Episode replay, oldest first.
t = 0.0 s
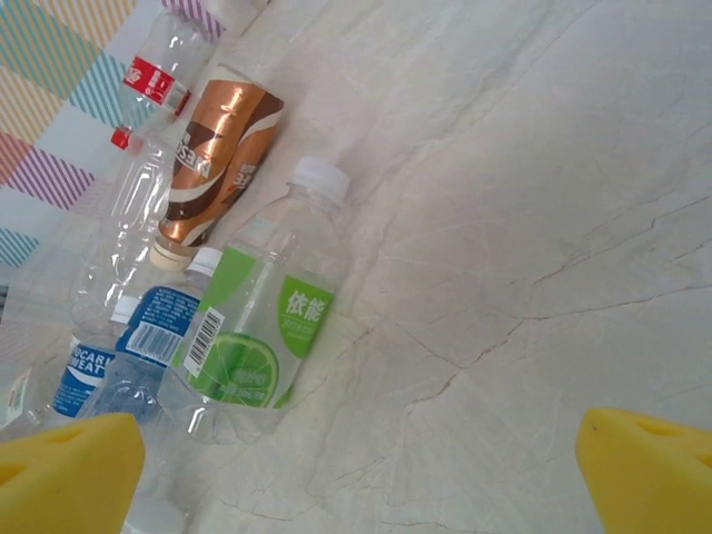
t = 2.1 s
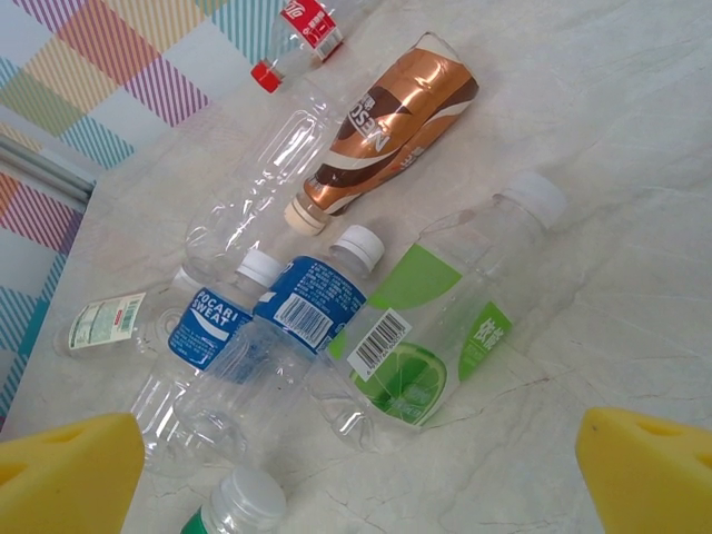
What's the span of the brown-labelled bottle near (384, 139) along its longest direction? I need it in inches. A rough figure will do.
~6 inches
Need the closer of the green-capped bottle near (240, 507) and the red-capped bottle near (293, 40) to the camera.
the green-capped bottle
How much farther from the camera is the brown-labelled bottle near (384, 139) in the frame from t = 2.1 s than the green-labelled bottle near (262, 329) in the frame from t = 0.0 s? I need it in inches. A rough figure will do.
3 inches
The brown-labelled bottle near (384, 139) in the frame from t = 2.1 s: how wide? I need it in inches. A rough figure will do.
~2 inches
